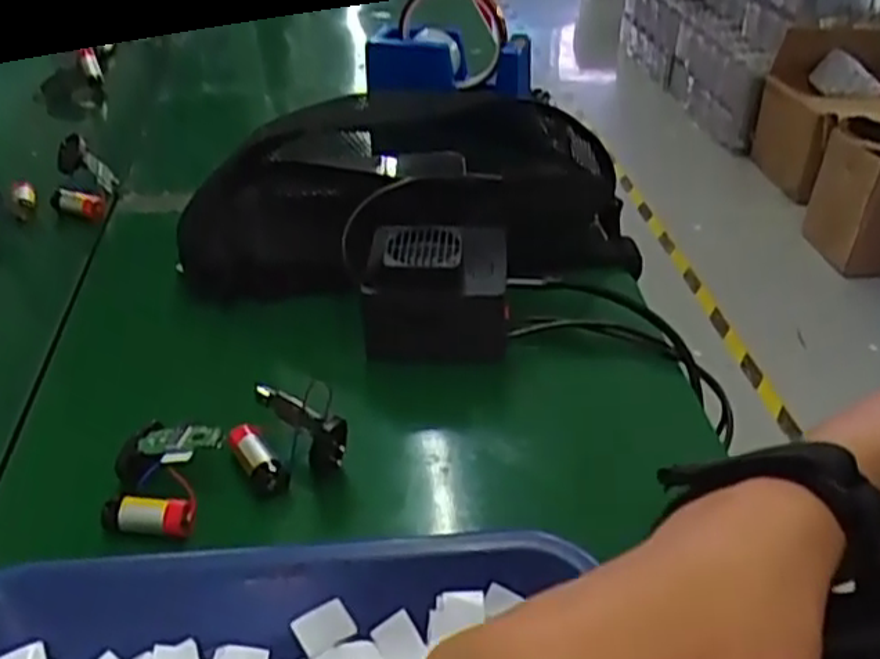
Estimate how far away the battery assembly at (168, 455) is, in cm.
37.7
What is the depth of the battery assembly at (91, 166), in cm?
60.8
